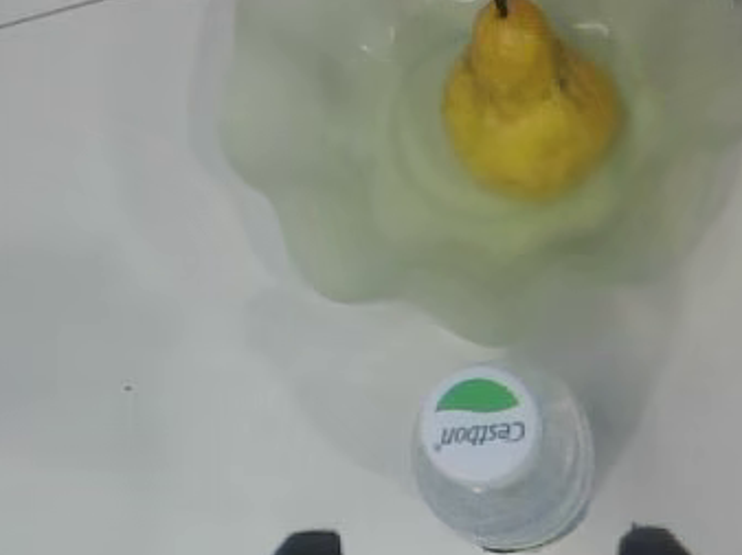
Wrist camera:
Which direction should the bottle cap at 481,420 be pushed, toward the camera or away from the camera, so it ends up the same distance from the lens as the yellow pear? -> away from the camera
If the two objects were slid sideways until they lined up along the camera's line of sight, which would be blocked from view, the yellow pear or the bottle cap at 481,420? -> the yellow pear
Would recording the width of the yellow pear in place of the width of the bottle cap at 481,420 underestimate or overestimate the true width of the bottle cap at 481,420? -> overestimate
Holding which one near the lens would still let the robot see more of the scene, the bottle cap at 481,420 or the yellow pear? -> the bottle cap
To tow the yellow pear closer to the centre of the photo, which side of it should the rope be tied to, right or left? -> left
